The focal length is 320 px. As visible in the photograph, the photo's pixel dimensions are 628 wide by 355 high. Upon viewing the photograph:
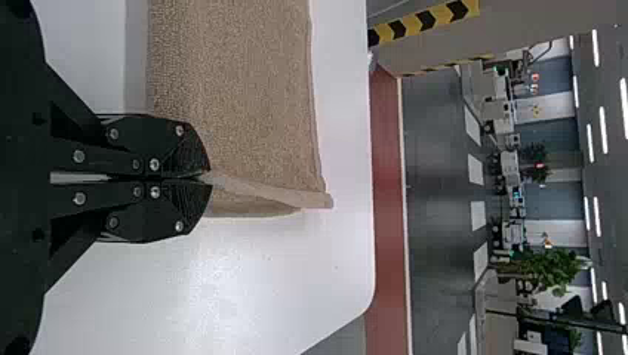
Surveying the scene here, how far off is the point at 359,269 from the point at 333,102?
216mm

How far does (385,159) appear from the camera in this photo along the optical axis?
2.821 meters

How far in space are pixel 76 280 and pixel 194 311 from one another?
0.257ft

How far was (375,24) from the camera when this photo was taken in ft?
7.322

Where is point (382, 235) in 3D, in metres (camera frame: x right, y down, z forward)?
(0.536, 0.501, 2.694)

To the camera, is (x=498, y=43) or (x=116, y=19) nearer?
(x=116, y=19)

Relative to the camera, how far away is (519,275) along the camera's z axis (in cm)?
763.2

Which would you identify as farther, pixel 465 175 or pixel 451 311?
pixel 465 175

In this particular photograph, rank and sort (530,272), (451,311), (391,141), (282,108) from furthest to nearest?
(530,272) > (451,311) > (391,141) > (282,108)

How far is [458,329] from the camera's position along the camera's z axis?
4.639m

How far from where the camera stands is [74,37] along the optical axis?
176 mm

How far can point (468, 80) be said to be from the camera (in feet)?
20.909

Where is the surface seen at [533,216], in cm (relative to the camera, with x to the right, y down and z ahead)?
(859.1, 162.2, 1273.9)

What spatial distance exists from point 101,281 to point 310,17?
1.066ft

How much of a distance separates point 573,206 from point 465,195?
373.07 inches

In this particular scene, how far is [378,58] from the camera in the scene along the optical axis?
8.325 feet

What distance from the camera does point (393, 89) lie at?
3079 millimetres
